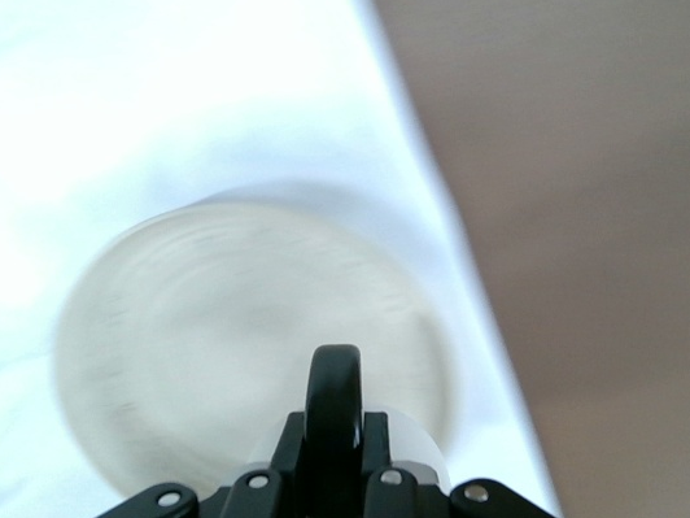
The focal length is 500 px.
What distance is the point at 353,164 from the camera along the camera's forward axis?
0.852 feet

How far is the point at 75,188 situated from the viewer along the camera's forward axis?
27.7 cm

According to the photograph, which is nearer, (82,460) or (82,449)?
(82,449)

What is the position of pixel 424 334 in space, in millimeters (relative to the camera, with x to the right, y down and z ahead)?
(45, 42, 283)

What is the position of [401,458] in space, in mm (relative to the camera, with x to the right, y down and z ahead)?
(16, 56, 139)

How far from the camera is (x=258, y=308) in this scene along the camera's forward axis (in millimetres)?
287

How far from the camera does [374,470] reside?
0.123 m

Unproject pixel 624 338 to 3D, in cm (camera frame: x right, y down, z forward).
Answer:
(16.2, 4.6, 28.2)

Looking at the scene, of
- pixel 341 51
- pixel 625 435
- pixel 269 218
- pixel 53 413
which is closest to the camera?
pixel 341 51

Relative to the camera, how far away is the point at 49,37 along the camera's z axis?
25.3 cm

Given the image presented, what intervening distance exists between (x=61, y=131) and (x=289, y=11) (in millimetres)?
135

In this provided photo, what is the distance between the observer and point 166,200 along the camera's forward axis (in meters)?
0.274

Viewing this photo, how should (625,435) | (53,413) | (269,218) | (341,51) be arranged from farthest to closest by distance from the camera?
1. (53,413)
2. (625,435)
3. (269,218)
4. (341,51)

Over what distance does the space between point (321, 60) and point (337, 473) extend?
0.623 feet

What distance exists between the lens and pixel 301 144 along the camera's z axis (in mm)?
259

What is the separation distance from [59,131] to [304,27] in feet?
0.458

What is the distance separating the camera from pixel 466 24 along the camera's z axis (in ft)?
0.779

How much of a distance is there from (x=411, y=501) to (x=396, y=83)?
0.197 meters

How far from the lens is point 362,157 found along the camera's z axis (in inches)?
10.17

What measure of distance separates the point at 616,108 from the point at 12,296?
350 mm

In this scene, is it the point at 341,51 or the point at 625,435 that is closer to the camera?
the point at 341,51

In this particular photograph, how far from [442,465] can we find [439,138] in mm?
160

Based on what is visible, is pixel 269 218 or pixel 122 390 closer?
pixel 269 218
